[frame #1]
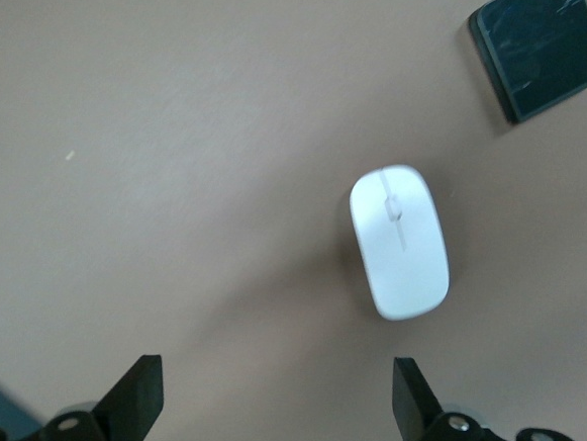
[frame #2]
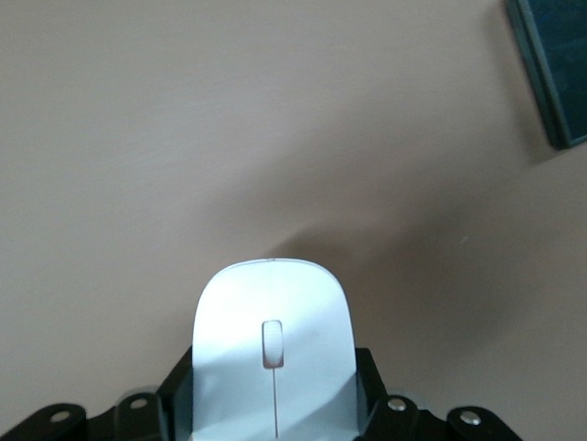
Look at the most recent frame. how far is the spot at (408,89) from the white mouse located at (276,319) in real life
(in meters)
around 0.14 meters

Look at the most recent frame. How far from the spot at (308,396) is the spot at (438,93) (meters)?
around 0.16 meters

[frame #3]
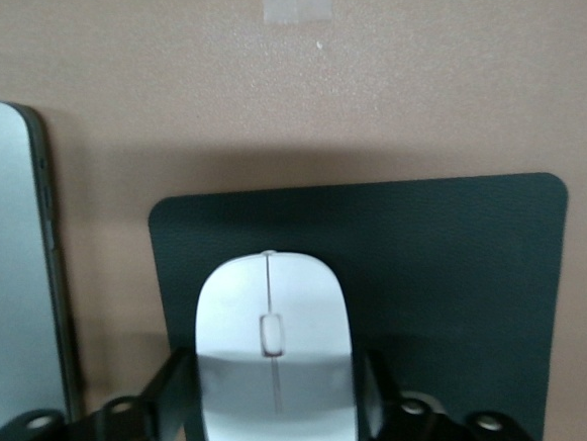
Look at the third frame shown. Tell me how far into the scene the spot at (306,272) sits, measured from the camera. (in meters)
around 0.15 meters

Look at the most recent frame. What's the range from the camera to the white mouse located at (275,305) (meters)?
around 0.15 meters

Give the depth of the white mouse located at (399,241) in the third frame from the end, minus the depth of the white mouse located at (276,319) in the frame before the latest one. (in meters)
0.13 meters

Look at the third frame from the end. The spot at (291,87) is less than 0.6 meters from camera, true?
yes

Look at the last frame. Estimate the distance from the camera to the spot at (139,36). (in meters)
around 0.14 meters

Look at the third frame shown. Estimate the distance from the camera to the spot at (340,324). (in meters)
around 0.15 meters

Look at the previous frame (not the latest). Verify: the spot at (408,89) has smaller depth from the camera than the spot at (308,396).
no

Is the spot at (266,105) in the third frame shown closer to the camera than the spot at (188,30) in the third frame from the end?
yes

